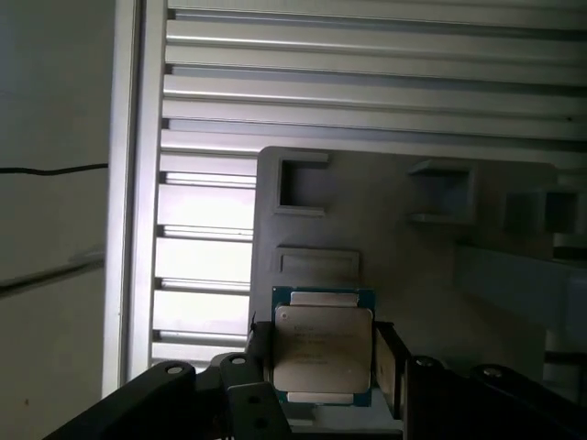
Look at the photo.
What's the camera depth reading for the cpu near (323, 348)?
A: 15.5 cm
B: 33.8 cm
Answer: A
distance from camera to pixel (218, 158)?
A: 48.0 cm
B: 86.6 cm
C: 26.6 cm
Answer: C
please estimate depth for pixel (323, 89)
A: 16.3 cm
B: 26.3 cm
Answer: B
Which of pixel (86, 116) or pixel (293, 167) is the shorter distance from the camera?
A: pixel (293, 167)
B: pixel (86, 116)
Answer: A
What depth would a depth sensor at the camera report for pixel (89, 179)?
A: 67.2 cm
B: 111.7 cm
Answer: B
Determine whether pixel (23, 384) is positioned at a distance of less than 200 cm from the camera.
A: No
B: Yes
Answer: B
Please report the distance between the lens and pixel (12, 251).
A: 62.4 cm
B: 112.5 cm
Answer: B
